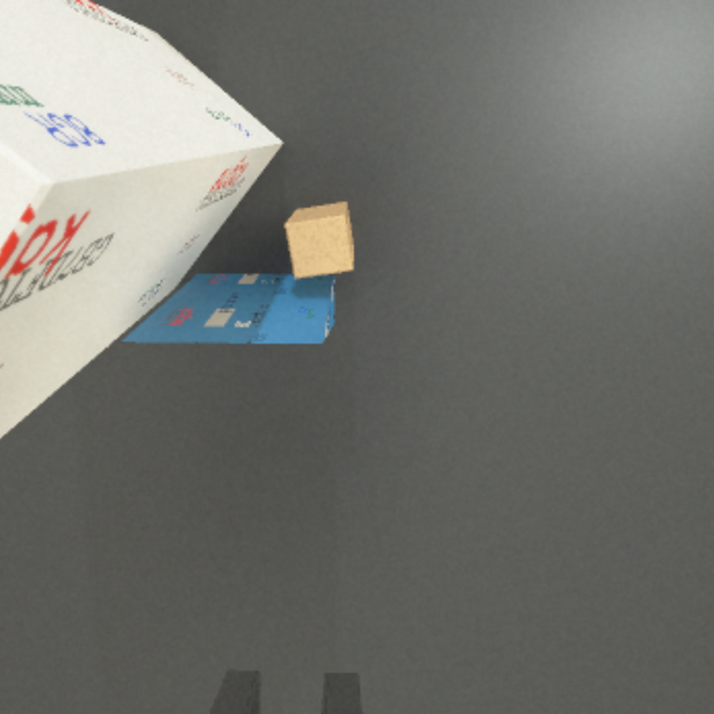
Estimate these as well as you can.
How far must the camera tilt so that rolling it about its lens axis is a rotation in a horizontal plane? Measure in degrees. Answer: 18 degrees
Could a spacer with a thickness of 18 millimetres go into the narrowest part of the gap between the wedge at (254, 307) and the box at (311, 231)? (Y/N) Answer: N
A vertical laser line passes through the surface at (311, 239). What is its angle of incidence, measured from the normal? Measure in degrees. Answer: 0 degrees
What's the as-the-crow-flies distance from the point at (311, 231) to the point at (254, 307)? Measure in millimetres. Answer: 37 millimetres
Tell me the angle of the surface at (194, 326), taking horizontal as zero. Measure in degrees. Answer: 90 degrees
